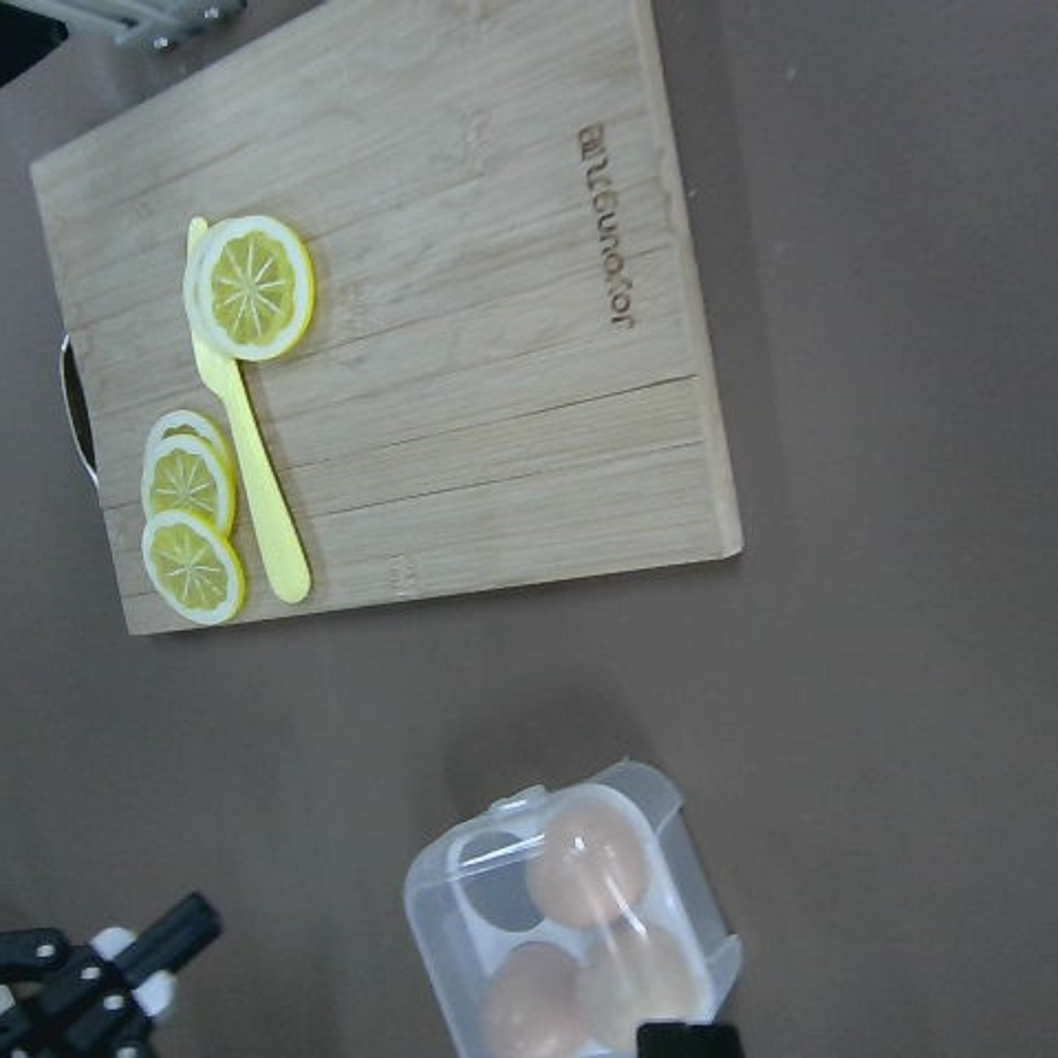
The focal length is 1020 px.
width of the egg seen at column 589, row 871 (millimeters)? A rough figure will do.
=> 39mm
